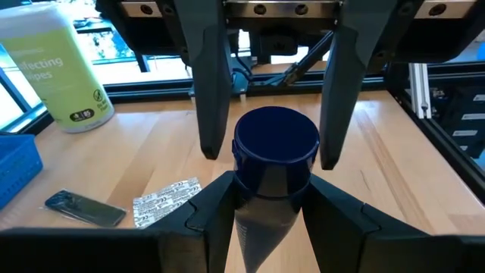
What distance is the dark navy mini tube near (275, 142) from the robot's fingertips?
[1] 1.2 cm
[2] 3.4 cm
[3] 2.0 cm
2
